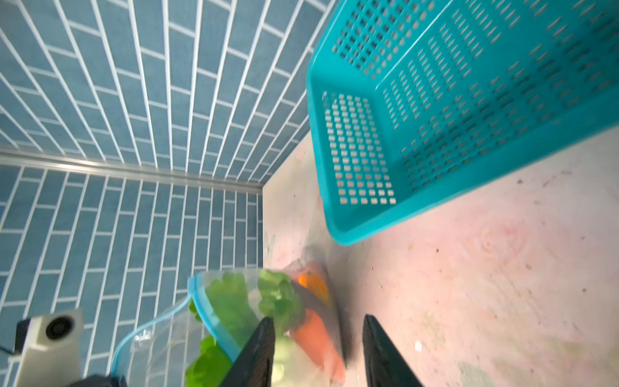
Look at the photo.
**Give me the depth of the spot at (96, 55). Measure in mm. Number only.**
361

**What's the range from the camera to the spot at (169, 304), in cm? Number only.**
63.3

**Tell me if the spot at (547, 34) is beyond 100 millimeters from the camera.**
yes

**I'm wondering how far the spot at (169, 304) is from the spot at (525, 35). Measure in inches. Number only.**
33.8

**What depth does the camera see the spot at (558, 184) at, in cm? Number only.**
16.8

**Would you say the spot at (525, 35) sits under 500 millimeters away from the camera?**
yes

